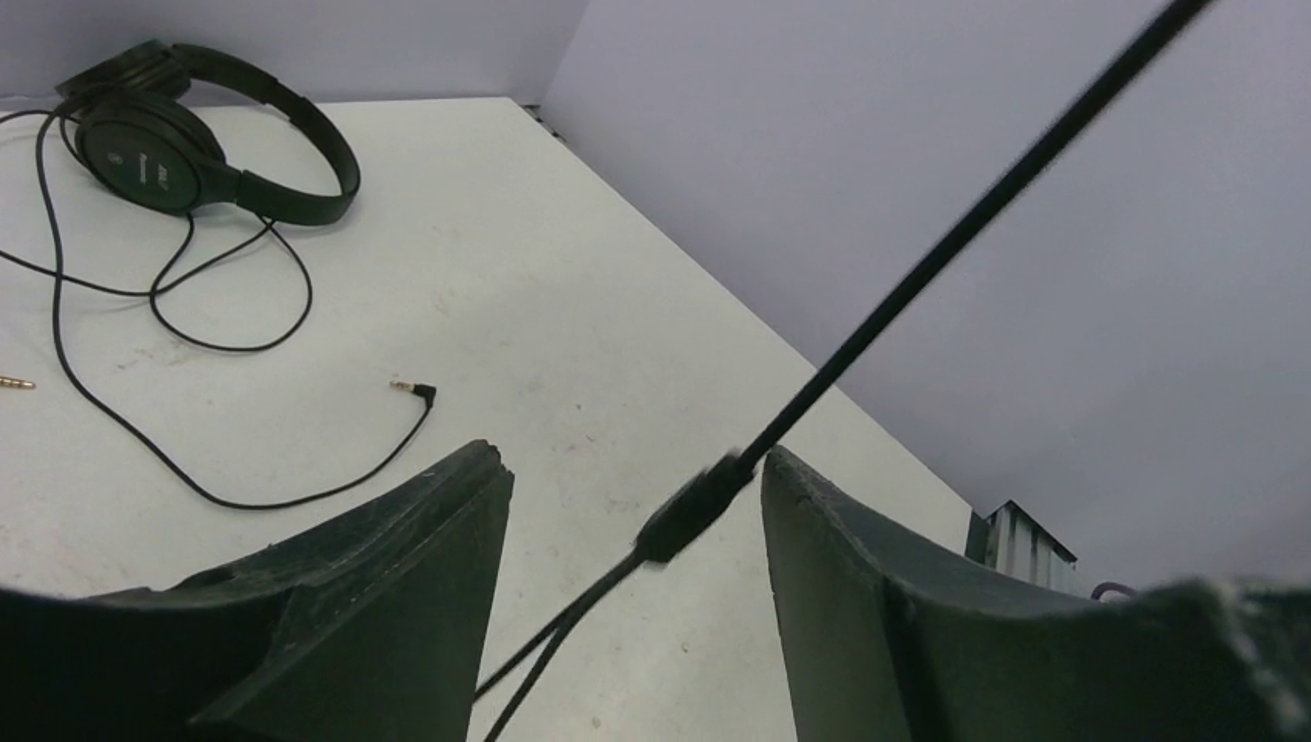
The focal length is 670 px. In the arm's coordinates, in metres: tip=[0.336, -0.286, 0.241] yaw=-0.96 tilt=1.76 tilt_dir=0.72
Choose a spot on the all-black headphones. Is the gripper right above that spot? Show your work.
All-black headphones: at (147, 146)
Going straight down, the gripper lands: below the picture
Gap right in the picture ≈ -0.238 m
Gap up in the picture ≈ 0.268 m
Picture right, in the arm's axes = (cos(yaw), sin(yaw)) = (cos(-0.96), sin(-0.96)) = (0.574, -0.819)
Picture up, in the arm's axes = (-sin(yaw), cos(yaw)) = (0.819, 0.574)
Move = gap right × picture right + gap up × picture up = -0.238 × (0.574, -0.819) + 0.268 × (0.819, 0.574) = (0.083, 0.349) m
Target = tip + move = (0.336, -0.286) + (0.083, 0.349) = (0.419, 0.063) m
Length of the move = √(0.083² + 0.349²) = 0.359 m
Lined up (within 0.02 m)? 0.359 ≥ 0.02, so no
